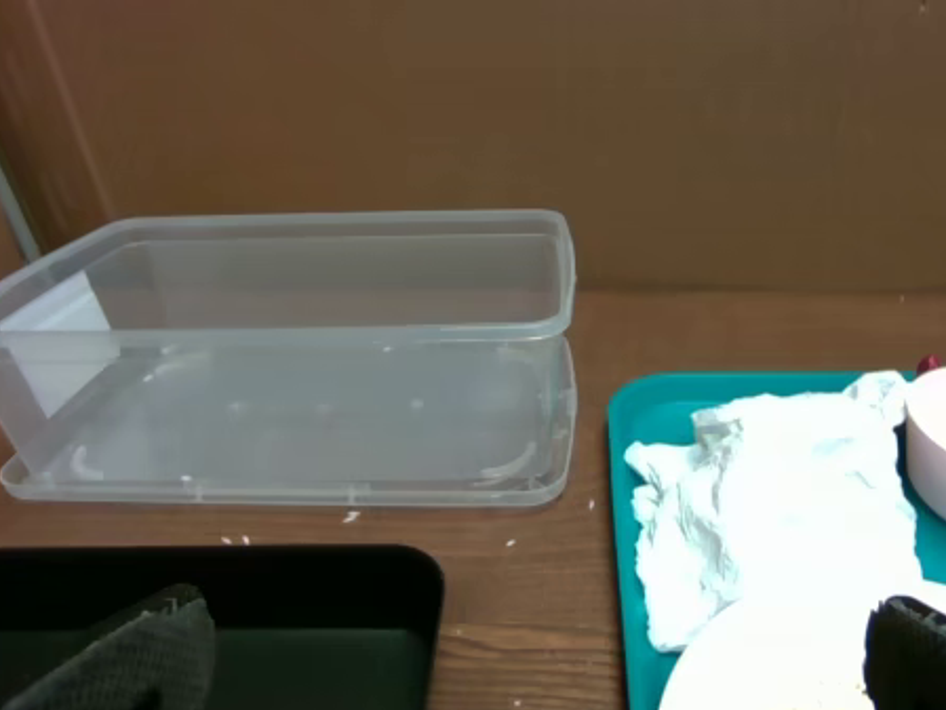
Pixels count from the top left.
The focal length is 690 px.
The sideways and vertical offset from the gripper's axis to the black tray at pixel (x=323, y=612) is 9.4 centimetres to the left and 14.5 centimetres down.
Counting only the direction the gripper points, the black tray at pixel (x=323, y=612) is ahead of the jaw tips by 14.8 centimetres.
